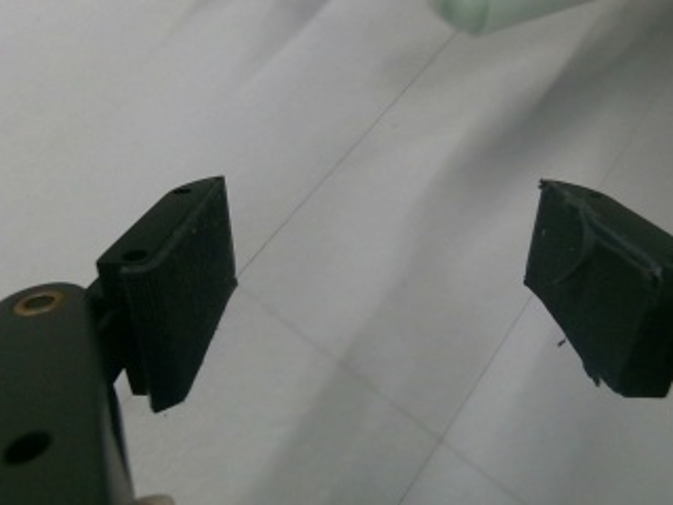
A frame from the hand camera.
Between the spot at pixel (49,299) and the spot at pixel (381,238), the lens is nearest to the spot at pixel (49,299).
Of the spot at pixel (482,133) and the spot at pixel (301,375), the more distant from the viewpoint is the spot at pixel (482,133).
From the viewpoint of this photo, the spot at pixel (293,304) is 0.169 m away.
Going straight from the spot at pixel (482,133) to the spot at pixel (293,304) covers 0.105 m.
The distance between the lens and the spot at pixel (392,158) is 0.190 m.
